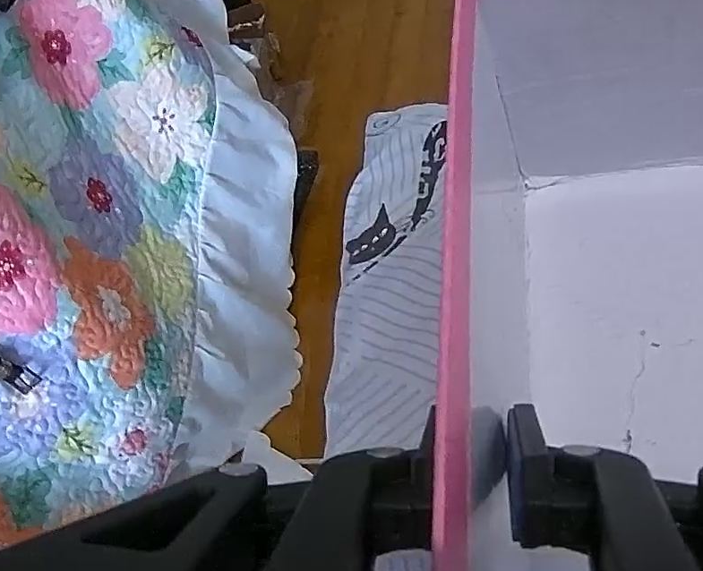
Operator: The point at (94,187) — depth?
Robot: 80 cm
Operator: What's the depth of the point at (436,464) in this frame?
Robot: 10 cm
Operator: Tell me how much more distant the point at (672,13) is than the point at (667,541).
Robot: 11 cm
Operator: Is the point at (210,520) less than 3.5 cm from the camera? True or false?
Robot: false
Operator: Find the depth of the point at (134,558).
Robot: 7 cm
